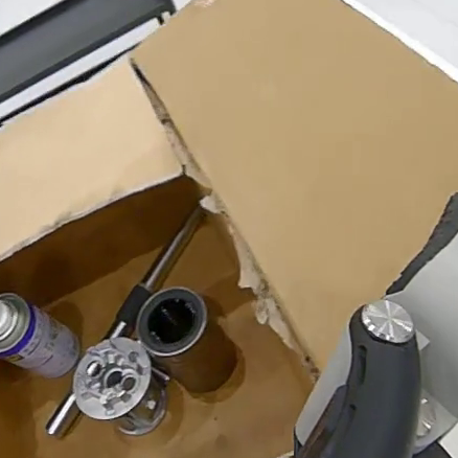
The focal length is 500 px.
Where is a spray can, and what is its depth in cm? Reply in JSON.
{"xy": [24, 337], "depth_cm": 35.1}
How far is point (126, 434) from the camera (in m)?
0.37
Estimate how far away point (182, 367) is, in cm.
33.2
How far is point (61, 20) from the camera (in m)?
1.57
